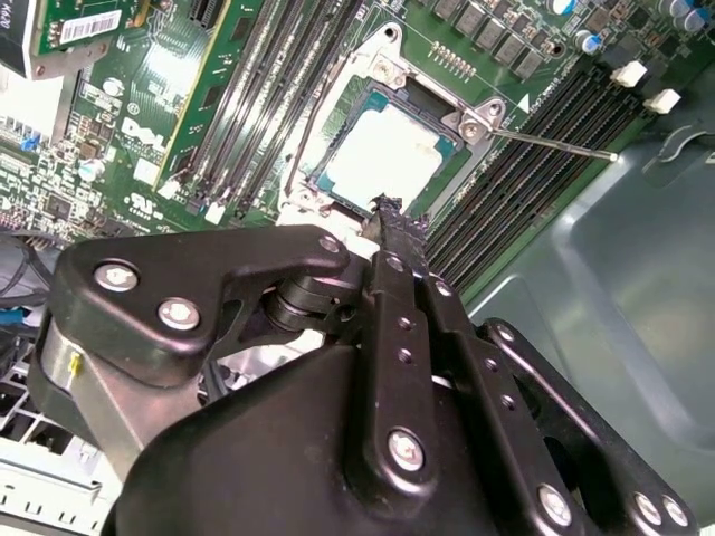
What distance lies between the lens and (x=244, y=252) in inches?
3.72

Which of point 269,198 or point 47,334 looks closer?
point 47,334

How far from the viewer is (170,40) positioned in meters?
0.184

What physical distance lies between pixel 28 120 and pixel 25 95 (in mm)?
12

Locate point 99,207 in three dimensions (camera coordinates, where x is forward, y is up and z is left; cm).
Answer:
(23.2, 3.1, 13.5)

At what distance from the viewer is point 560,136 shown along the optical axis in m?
0.201

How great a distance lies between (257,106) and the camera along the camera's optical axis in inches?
7.71

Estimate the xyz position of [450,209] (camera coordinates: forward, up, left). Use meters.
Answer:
(0.225, 0.029, -0.048)

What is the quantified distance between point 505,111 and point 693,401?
13.2cm

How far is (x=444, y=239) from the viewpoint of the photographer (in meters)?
0.232

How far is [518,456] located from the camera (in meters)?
0.071

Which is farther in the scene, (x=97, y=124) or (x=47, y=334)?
(x=97, y=124)

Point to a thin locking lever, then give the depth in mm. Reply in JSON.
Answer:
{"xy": [549, 142], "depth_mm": 194}

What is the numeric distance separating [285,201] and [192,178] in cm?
4.6

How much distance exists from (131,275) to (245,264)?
0.078 ft

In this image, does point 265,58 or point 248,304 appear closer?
point 248,304

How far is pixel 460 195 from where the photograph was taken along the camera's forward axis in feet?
0.724

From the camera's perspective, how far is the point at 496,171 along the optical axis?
8.34 inches
